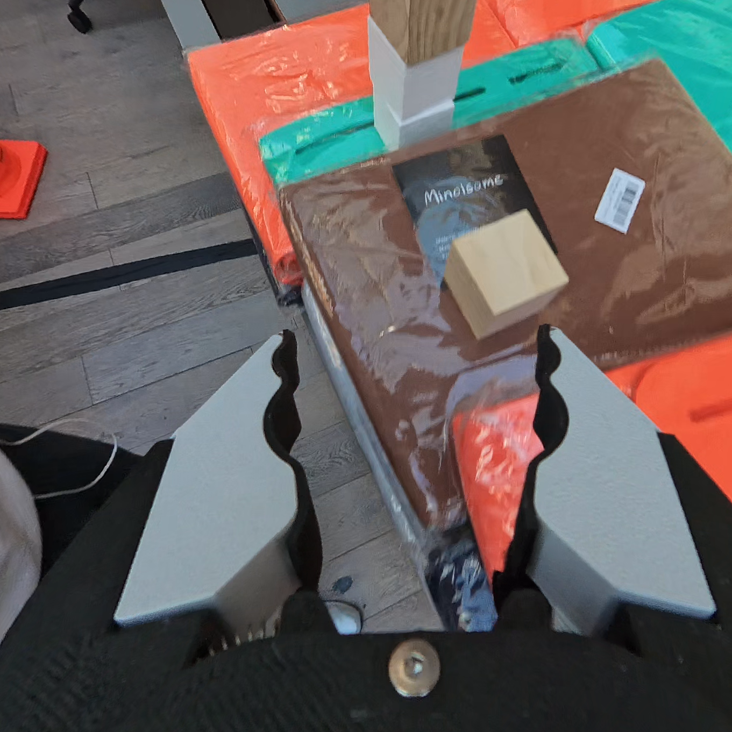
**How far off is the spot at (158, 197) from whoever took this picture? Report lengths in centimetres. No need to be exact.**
157 cm

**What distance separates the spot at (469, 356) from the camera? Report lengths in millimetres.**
280 mm

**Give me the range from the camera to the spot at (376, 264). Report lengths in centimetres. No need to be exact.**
30 cm

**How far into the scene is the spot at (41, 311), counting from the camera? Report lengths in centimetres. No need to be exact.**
145 cm

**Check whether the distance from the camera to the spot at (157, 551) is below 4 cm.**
no

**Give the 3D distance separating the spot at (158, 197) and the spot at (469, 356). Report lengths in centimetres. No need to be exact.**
160 cm

